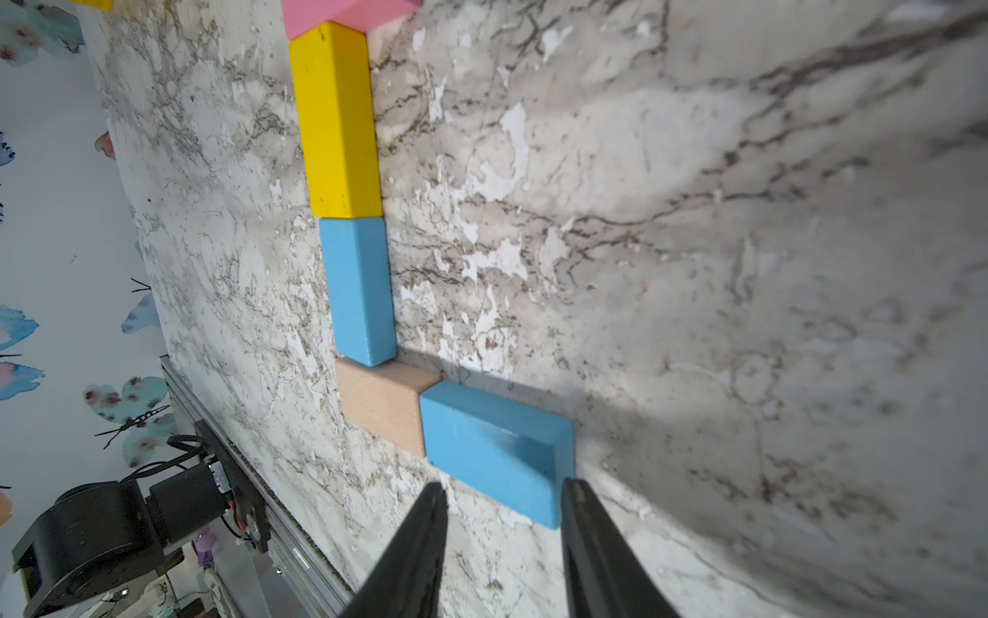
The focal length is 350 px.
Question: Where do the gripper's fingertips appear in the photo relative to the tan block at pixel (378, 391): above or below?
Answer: below

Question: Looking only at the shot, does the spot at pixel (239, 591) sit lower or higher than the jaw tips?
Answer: lower

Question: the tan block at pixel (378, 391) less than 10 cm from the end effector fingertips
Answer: yep

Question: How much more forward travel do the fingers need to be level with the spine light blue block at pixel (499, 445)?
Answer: 0.7 in

